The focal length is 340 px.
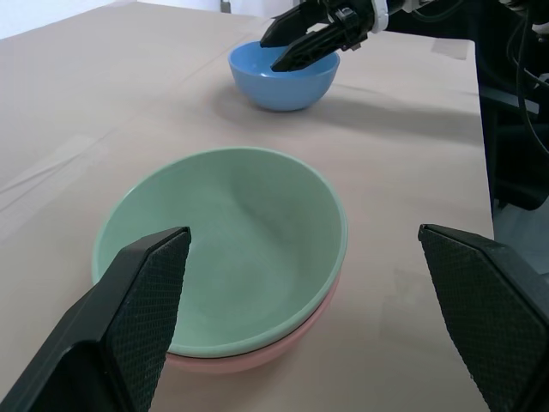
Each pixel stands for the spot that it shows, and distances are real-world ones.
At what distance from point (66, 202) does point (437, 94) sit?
0.46 metres

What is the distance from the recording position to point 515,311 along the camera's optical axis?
0.203ft

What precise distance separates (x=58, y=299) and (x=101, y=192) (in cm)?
11.6

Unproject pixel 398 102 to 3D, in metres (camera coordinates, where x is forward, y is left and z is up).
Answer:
(0.434, -0.159, 0.136)

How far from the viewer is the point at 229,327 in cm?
20.8

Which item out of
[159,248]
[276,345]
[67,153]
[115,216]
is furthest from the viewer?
[67,153]

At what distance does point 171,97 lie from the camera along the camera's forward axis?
451 mm

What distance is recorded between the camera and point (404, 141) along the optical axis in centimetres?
36.9

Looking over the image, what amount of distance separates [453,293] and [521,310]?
23 mm

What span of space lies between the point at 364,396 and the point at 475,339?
0.13 m

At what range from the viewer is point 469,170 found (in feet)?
1.09

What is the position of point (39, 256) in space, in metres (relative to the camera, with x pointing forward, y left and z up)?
(0.259, 0.182, -0.038)

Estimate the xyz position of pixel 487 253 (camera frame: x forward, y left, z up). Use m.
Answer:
(0.072, -0.046, -0.010)

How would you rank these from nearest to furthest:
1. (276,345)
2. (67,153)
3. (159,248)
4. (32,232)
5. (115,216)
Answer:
(159,248), (276,345), (115,216), (32,232), (67,153)

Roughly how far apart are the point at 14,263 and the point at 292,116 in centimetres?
30.7

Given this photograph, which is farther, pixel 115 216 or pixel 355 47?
pixel 355 47

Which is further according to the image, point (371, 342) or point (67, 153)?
point (67, 153)

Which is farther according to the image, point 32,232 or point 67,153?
point 67,153

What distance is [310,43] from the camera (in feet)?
1.05

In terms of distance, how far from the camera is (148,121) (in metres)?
0.41

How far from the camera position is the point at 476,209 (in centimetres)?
29.2

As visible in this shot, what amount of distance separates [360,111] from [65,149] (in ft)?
1.12

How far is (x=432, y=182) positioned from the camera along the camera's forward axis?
31.9 cm
